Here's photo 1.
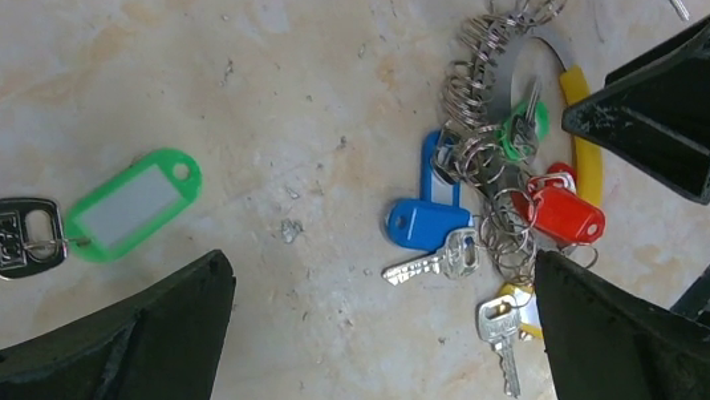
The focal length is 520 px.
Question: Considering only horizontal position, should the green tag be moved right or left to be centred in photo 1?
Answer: right

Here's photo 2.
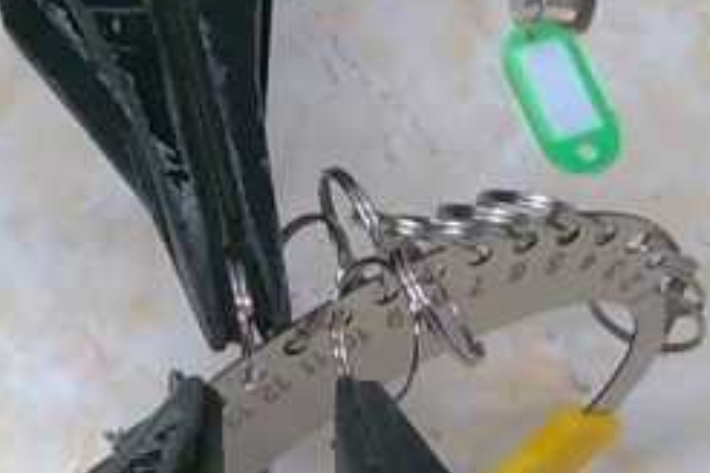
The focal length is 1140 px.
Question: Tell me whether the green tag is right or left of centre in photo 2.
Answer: right

